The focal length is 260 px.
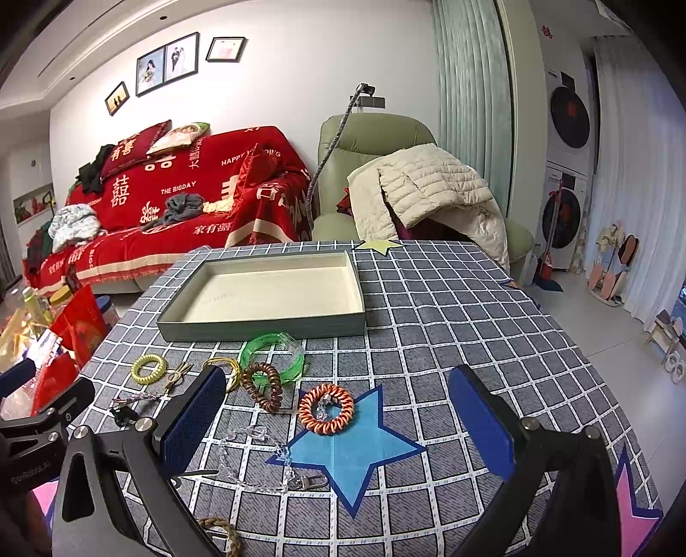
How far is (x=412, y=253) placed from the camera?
1.857 ft

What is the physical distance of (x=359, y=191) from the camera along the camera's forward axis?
932 mm

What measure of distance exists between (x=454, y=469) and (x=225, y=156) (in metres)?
1.910

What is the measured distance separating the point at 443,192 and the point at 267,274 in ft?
1.930

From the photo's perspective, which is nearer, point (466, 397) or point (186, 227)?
point (466, 397)

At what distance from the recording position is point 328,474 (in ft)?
0.593

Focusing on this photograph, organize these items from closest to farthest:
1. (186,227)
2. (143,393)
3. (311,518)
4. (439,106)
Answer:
1. (311,518)
2. (143,393)
3. (186,227)
4. (439,106)

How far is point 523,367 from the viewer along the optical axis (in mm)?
259

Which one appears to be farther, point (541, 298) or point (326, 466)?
point (541, 298)

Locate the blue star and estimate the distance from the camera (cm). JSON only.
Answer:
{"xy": [355, 445], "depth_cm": 20.5}

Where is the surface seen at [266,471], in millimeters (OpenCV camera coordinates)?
(-59, 153, 181)

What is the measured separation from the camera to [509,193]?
1.144 m

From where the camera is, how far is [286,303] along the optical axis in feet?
1.322

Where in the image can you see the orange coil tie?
[326,408]

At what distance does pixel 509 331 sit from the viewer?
1.053ft

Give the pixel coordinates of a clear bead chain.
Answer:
(257,459)

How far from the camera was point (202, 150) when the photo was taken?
4.841ft

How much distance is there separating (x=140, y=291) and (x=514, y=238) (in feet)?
6.484

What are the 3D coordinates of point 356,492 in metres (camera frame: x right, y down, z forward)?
(0.016, 0.159, 0.165)

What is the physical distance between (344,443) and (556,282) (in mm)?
2030
